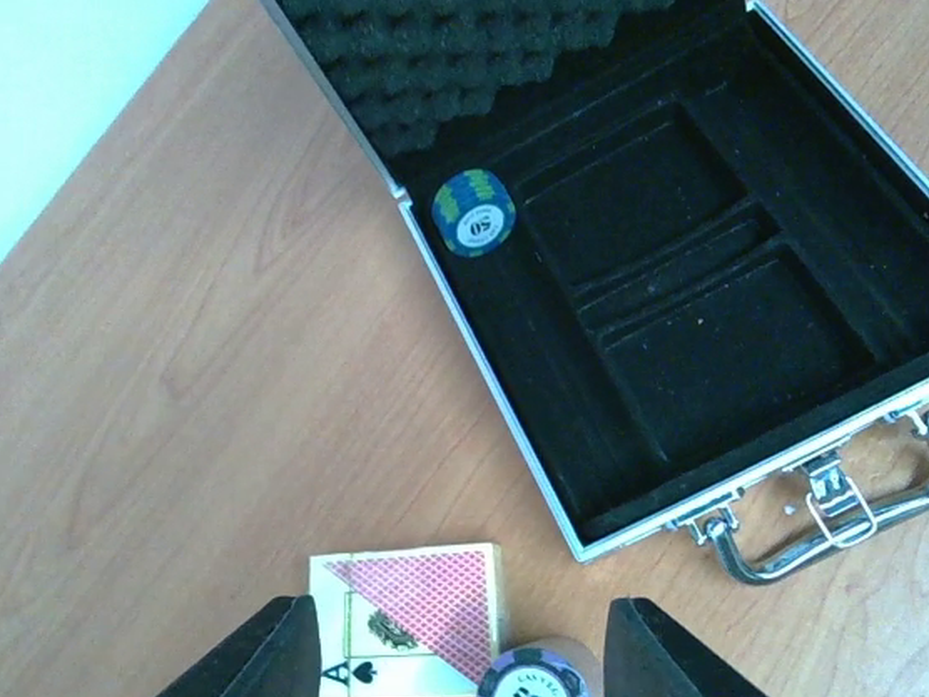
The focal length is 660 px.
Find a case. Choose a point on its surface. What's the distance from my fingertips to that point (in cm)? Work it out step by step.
Where the fingertips would meet: at (463, 636), depth: about 9.5 cm
Case: at (729, 284), depth: about 30.8 cm
Forward = object depth - fingertip depth = 30.8 - 9.5 = 21.3 cm
Right of the fingertips: about 12.7 cm
Down from the fingertips: about -8.9 cm
Distance = sqrt(forward^2 + right^2 + down^2) = sqrt(21.3^2 + 12.7^2 + (-8.9)^2) = 26.3 cm
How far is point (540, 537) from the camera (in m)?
0.31
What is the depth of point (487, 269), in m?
0.34
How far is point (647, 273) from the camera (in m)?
0.32
